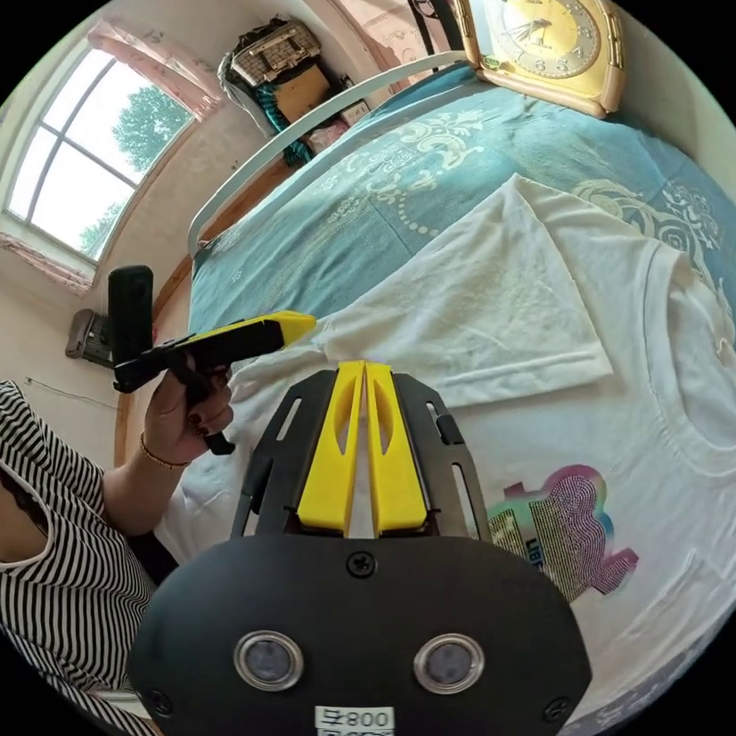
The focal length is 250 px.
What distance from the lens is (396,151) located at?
282 mm

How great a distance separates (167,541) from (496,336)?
489mm

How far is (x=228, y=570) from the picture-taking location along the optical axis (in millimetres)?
38

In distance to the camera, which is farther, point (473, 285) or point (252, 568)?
point (473, 285)

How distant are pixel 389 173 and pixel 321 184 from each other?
133mm

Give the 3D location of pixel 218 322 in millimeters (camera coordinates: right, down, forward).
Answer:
(-228, -71, 336)

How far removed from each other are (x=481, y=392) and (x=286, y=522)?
0.443ft

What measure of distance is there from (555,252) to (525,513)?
0.617ft

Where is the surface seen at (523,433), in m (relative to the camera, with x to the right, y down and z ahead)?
(0.094, 0.039, 0.129)

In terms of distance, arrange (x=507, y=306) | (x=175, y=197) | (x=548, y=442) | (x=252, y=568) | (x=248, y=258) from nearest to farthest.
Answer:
(x=252, y=568)
(x=548, y=442)
(x=507, y=306)
(x=248, y=258)
(x=175, y=197)

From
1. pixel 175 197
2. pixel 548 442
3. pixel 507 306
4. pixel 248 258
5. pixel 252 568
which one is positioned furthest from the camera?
pixel 175 197

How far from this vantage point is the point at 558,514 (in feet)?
0.34

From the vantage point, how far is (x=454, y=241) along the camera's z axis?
0.632ft

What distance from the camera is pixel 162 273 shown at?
2.17 metres

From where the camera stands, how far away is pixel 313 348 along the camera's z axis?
0.726 feet

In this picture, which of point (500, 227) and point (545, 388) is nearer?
point (545, 388)

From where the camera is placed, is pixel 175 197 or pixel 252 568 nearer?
pixel 252 568

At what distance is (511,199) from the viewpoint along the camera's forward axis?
0.18m

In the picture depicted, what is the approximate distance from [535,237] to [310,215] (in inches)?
11.46

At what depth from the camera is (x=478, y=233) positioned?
186 millimetres

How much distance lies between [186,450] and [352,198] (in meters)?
0.35

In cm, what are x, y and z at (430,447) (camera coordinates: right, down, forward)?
(2.1, 2.6, 7.8)

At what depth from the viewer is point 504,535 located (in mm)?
115
